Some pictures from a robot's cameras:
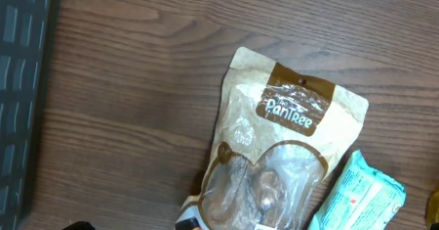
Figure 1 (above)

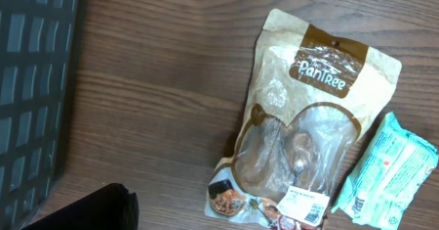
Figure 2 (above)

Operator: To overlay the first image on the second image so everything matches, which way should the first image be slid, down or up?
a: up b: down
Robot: a
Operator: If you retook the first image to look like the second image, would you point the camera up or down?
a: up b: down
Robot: b
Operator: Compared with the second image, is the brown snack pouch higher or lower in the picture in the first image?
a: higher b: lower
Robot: b
